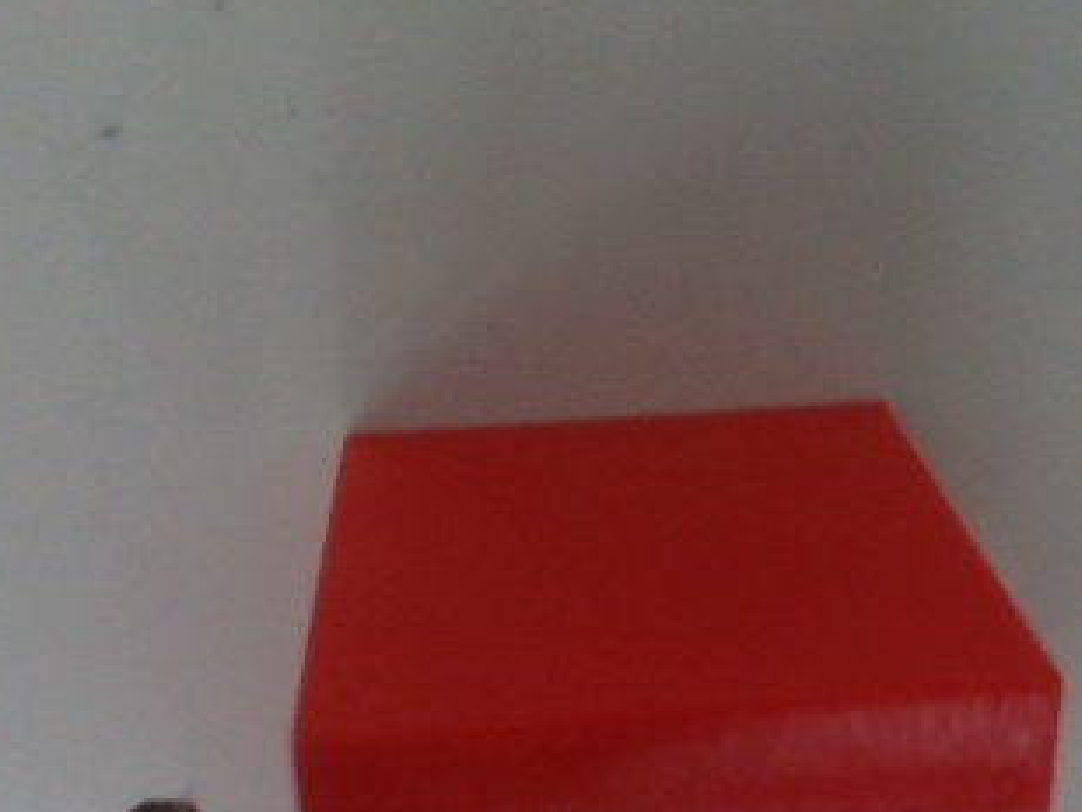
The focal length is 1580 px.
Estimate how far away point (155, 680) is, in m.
0.145
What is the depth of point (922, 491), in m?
0.125
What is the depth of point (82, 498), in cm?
13.8
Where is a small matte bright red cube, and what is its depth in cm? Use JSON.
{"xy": [670, 764], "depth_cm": 9.8}
